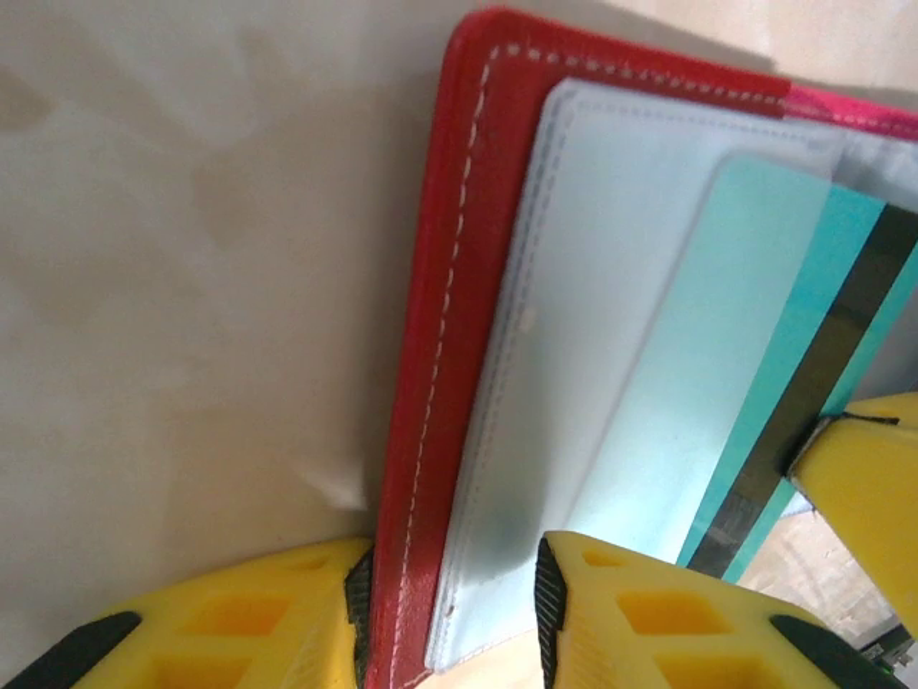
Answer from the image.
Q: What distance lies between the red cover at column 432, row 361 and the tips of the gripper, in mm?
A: I'd put it at 40 mm.
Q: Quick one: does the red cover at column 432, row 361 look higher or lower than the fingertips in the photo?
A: In the photo, the red cover at column 432, row 361 appears higher than the fingertips.
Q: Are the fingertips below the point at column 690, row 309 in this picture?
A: Yes.
